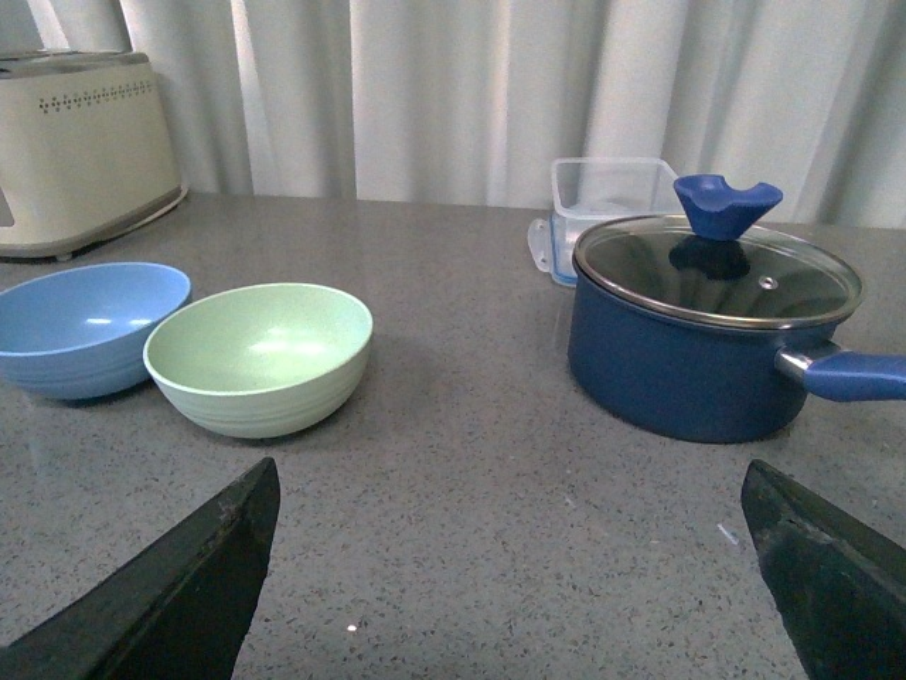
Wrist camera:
(1) Is the green bowl at column 256, row 361 still farther away than 40 centimetres along the line the tool tip is pointing?
Solution: nope
(2) Is the blue bowl at column 77, row 326 still farther away than 40 centimetres along the line the tool tip is pointing?
Solution: nope
(3) Is the dark blue saucepan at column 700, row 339 still farther away than 32 centimetres along the line the tool tip is pointing?
Solution: nope
(4) How far should you strafe to line up with the dark blue saucepan?
Solution: 12.7 centimetres to the right
(5) To get my fingers lined up with the blue bowl at column 77, row 326, which way and how far do I move sideways?
Solution: 29.9 centimetres to the left
(6) how far left-right is the green bowl at column 256, row 361 relative to the hand
Solution: 15.1 centimetres to the left
